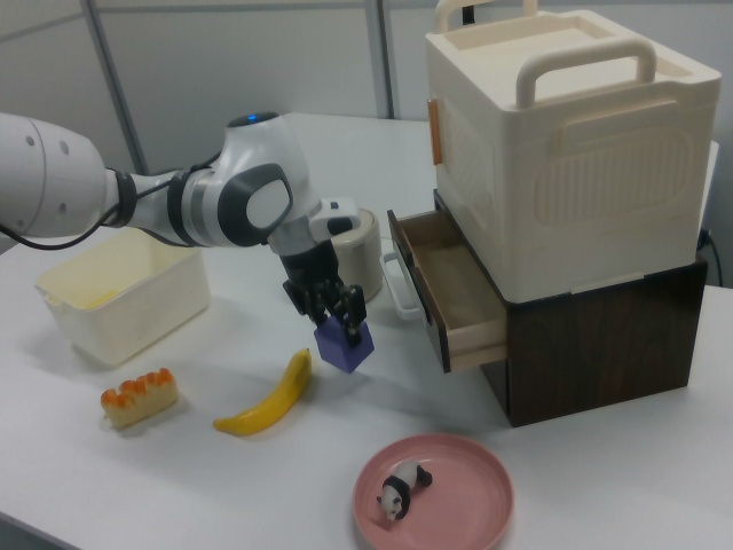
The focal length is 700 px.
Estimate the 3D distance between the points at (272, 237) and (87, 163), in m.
0.306
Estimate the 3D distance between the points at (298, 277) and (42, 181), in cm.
39.6
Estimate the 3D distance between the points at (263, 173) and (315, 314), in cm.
27.2
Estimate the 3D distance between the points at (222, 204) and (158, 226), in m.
0.113
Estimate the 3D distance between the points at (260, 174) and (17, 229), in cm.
28.3
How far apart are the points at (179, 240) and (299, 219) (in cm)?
15.1
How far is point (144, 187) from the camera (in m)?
0.830
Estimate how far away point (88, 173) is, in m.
0.633
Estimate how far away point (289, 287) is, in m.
1.017
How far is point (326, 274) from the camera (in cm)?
94.2
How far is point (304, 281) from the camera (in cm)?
93.9
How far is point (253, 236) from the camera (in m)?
0.815
